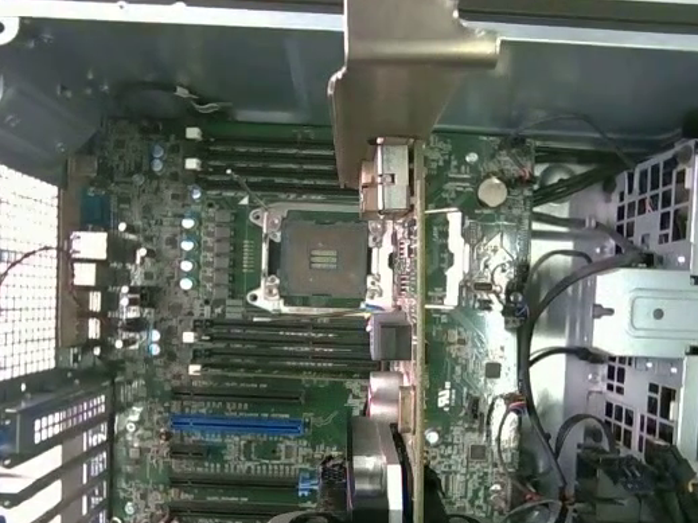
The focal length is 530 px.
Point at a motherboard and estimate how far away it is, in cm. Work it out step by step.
Location: (254, 284)
Opposite edges: (90, 342), (514, 342)
Apparent size = 514 - 90 = 424 px
Real size: about 28.9 cm
Distance = focal length * real size / apparent size = 530 * 28.9 / 424 = 36.1 cm
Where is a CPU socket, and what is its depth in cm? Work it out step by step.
Location: (323, 266)
Opposite edges: (262, 258), (381, 258)
Apparent size = 381 - 262 = 119 px
Real size: about 8.1 cm
Distance = focal length * real size / apparent size = 530 * 8.1 / 119 = 36.1 cm
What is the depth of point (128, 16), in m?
0.213
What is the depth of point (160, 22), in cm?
21.3
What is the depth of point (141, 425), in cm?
36.8
